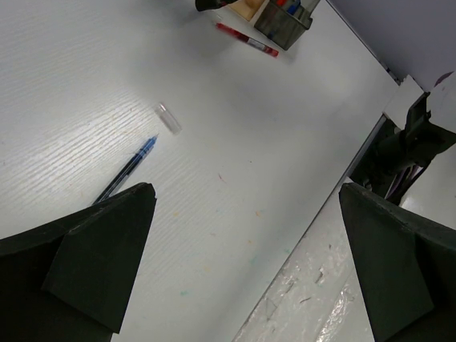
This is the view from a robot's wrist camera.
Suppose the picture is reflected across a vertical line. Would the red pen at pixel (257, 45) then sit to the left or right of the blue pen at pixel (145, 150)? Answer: Left.
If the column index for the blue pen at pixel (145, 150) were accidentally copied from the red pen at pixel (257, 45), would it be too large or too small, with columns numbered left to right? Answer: Too large.
